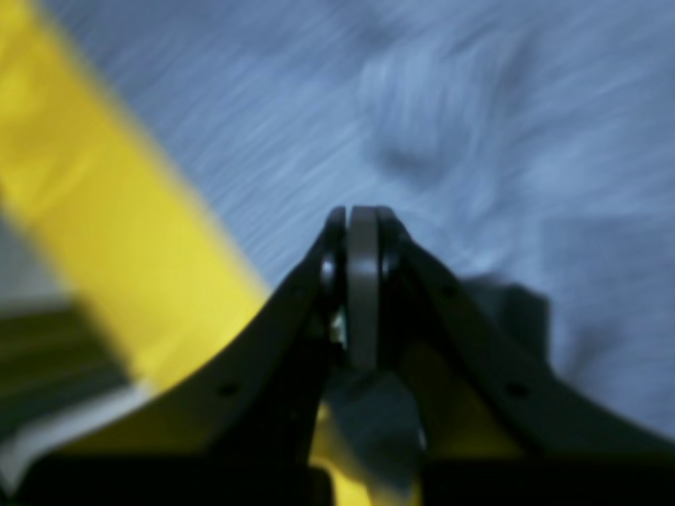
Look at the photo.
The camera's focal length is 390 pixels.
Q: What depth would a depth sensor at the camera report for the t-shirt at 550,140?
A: About 12.0 centimetres
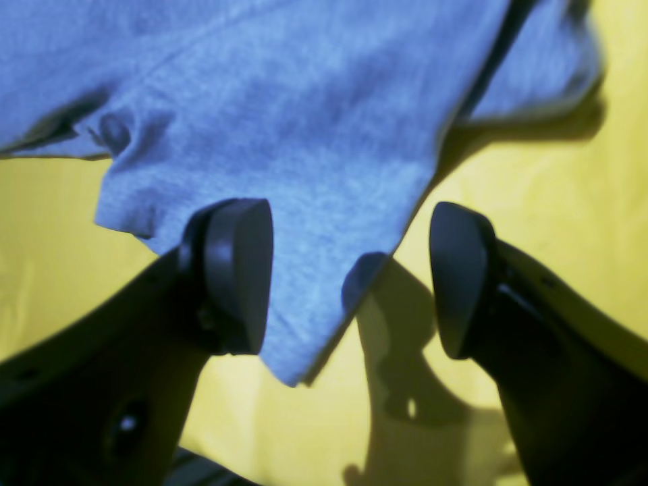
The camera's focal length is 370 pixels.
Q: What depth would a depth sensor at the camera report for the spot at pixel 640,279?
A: About 11.8 centimetres
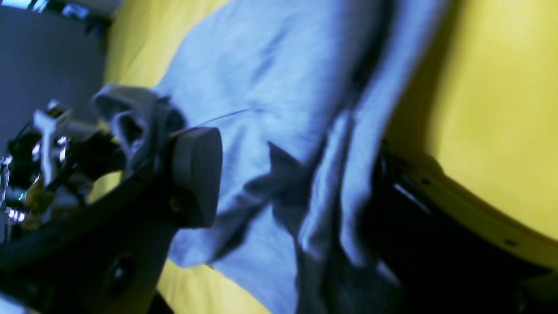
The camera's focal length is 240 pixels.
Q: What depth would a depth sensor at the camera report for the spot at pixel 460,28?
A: About 7.6 centimetres
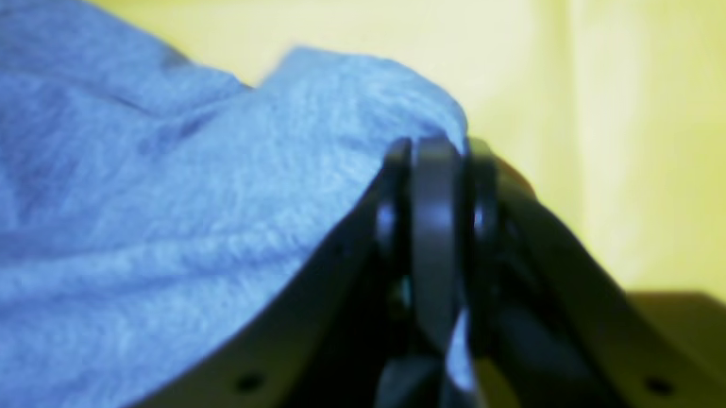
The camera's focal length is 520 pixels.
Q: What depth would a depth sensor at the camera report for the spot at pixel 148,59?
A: About 21.0 centimetres
